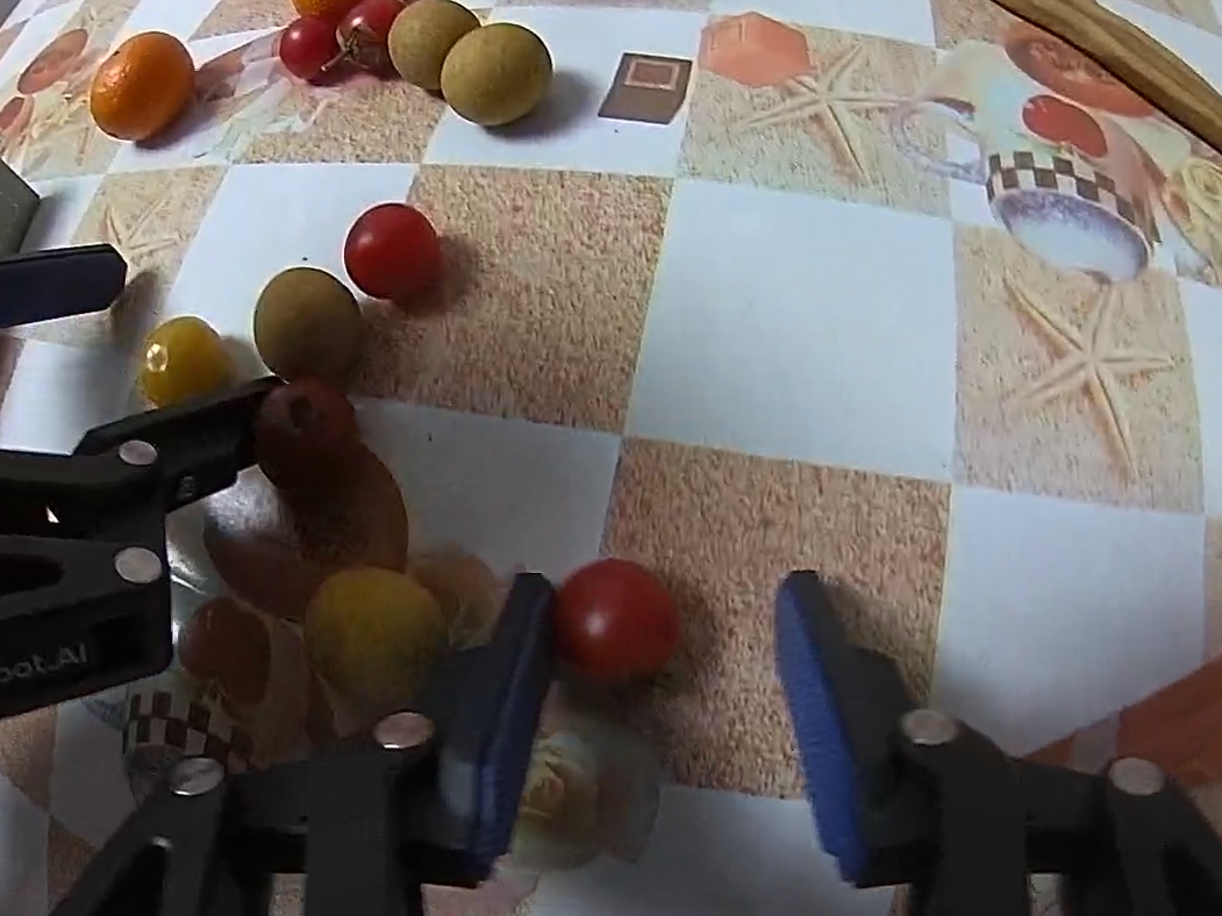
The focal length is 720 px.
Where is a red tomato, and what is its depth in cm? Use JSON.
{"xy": [612, 615], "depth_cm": 11.4}
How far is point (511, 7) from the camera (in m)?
0.19
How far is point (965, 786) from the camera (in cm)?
6.2
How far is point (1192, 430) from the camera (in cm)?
13.4
